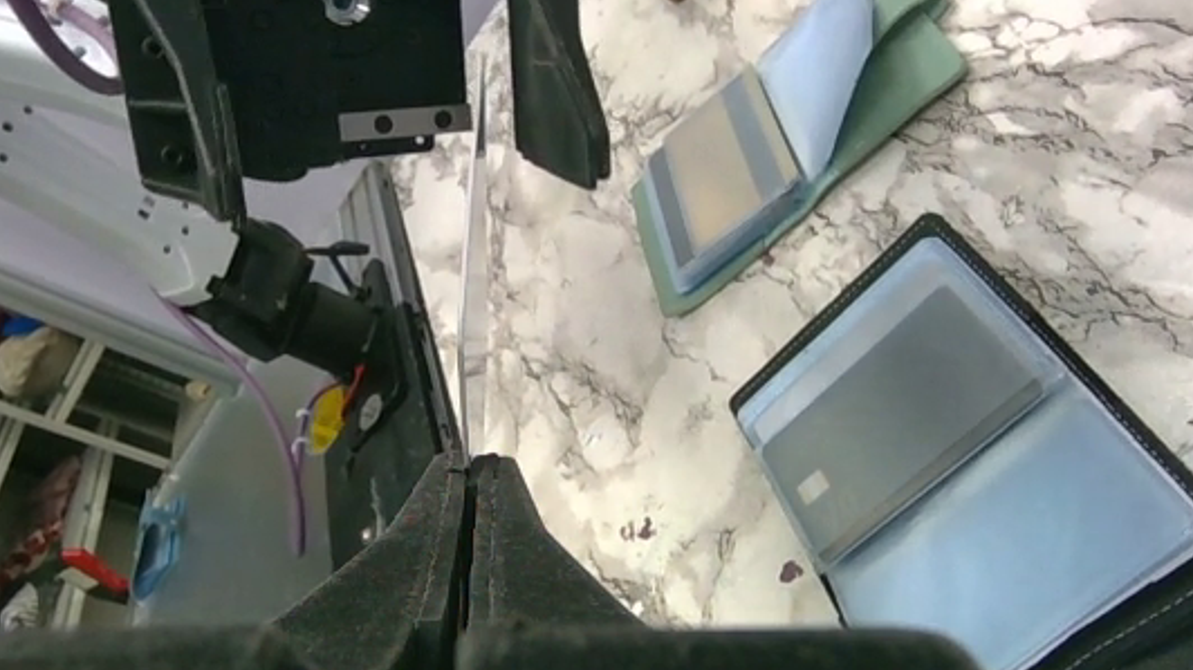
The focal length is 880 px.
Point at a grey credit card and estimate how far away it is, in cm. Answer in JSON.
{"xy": [938, 388], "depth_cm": 27.3}
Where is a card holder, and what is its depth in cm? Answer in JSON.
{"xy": [902, 572], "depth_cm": 26.0}
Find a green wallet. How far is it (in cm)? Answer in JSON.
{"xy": [911, 68], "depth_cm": 33.9}
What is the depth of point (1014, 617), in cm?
22.4
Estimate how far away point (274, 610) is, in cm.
66.8
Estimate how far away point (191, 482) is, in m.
1.017
